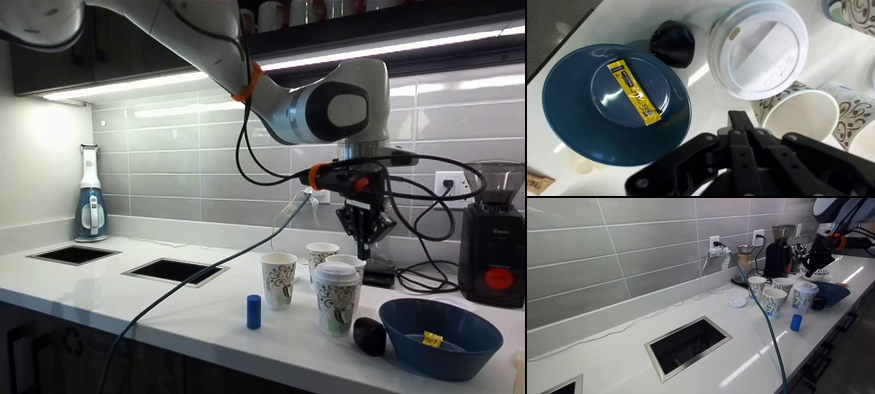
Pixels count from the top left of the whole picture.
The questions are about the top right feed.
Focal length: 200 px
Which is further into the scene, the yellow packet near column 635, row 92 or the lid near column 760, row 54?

yellow packet

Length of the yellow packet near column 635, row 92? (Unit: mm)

106

